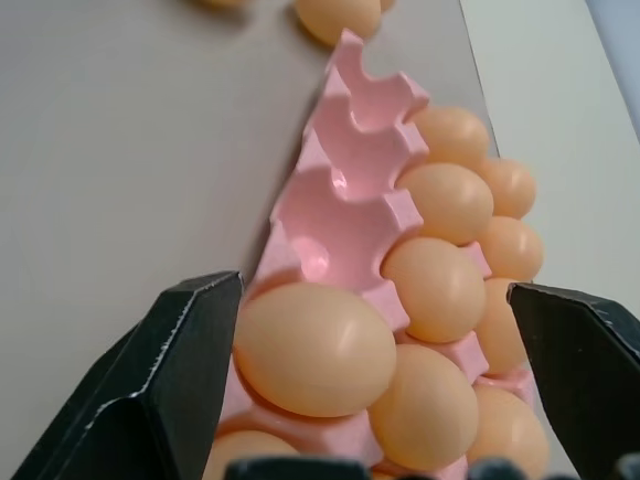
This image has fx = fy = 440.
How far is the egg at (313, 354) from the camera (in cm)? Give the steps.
True span ≈ 3.7 cm
Edges: (299, 414), (330, 287)
Span in pixels = sqrt((330 - 299)^2 + (414 - 287)^2) = 131 px
Distance from the camera = focal length * true span / span in pixels = 440 * 3.7 / 131 = 12.4 cm
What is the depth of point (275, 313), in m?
0.122
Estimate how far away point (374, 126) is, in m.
0.220
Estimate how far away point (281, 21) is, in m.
0.229
